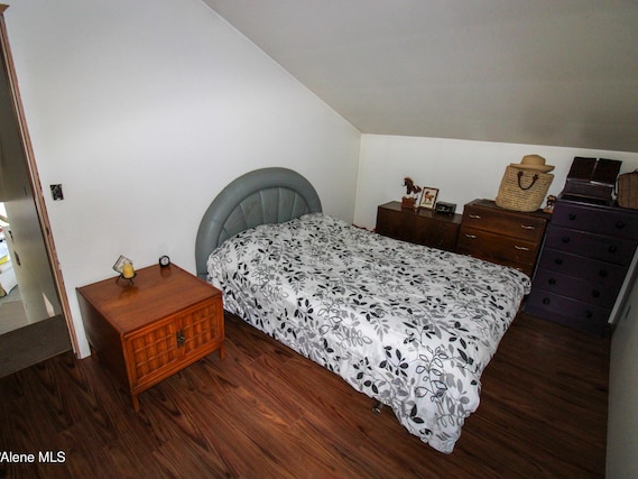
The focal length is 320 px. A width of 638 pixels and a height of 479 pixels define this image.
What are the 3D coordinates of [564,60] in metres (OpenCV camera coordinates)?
(1.34, -0.98, 1.80)

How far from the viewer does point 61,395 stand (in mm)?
1893

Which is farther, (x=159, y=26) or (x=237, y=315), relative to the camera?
(x=237, y=315)

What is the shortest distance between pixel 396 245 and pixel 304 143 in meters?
1.40

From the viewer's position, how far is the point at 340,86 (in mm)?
2897

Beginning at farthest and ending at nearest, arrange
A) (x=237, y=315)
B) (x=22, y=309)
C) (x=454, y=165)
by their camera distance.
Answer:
(x=22, y=309) > (x=454, y=165) > (x=237, y=315)

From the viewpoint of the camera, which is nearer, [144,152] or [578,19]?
[578,19]

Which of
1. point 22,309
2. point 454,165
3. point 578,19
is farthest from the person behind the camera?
point 22,309

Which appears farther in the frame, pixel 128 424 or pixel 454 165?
pixel 454 165

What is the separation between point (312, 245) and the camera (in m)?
2.82

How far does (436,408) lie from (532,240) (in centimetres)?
199

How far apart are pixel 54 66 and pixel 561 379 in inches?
146

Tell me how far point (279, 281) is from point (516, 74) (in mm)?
2013

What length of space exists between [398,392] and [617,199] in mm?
2340

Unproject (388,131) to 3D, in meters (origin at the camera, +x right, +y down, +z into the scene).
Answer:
(0.79, -1.24, 3.71)

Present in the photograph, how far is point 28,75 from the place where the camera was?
63.3 inches

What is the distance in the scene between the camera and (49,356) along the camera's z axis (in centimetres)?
220

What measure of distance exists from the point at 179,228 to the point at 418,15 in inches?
83.6

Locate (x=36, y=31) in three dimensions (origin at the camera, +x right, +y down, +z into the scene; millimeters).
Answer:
(-1447, -1060, 1588)

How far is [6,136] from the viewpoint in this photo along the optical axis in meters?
2.32

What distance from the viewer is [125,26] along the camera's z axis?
1.88 metres

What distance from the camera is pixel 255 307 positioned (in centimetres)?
240

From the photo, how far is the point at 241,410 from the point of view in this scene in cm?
188
